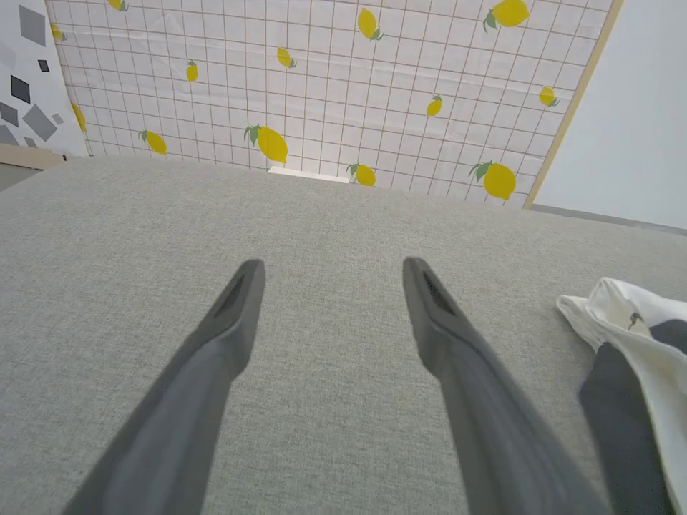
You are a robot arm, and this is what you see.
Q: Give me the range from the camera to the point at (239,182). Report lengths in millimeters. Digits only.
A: 388
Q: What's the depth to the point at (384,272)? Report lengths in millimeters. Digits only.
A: 282
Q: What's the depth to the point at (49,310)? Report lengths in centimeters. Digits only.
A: 22.0
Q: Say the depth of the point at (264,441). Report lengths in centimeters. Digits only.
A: 17.6
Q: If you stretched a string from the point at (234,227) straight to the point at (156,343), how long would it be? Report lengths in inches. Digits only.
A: 5.1
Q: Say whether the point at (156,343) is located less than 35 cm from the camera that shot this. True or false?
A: true
